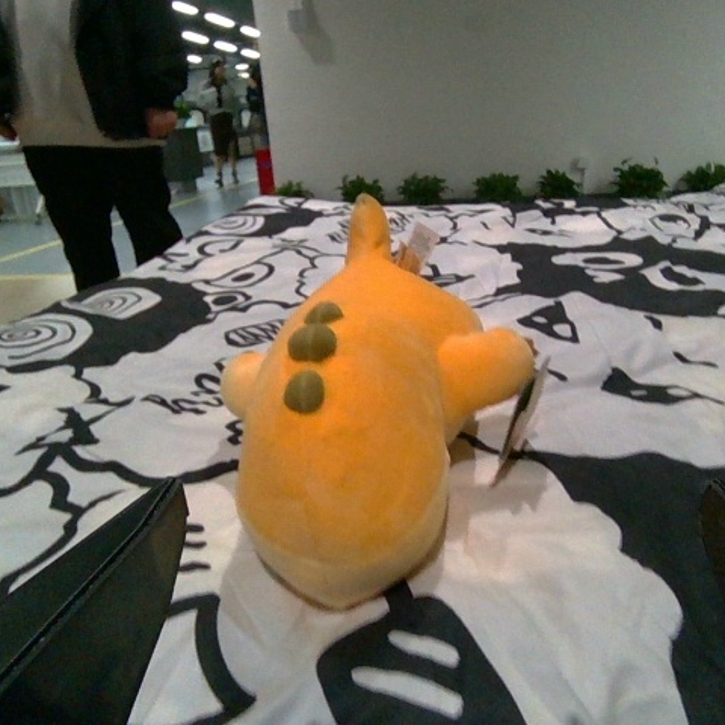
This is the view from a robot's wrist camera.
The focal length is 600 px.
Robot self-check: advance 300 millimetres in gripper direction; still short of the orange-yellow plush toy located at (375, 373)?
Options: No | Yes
No
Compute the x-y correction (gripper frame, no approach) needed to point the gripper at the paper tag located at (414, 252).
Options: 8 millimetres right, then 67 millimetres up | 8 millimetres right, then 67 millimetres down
8 millimetres right, then 67 millimetres down
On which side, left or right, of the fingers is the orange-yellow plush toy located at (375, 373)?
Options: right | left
left
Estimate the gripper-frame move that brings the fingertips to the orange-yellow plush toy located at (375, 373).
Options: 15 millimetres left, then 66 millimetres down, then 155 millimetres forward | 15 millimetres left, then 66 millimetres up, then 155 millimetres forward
15 millimetres left, then 66 millimetres down, then 155 millimetres forward
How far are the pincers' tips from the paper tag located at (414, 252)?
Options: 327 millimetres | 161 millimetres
327 millimetres
